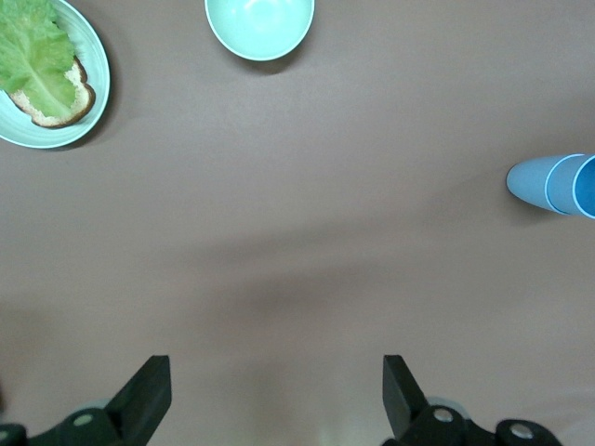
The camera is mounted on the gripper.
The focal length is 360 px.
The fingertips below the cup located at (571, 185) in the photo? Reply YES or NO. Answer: YES.
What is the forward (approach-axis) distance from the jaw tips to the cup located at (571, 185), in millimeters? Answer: In the pointing direction, the distance still to close between the jaws and the cup located at (571, 185) is 265mm.
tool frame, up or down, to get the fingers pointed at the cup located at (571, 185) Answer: To aim directly at the cup located at (571, 185), the end effector must shift, in its own frame, up.
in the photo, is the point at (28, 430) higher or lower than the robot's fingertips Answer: In the photo, the point at (28, 430) appears lower than the robot's fingertips.
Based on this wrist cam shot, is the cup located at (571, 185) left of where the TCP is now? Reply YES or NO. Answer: NO
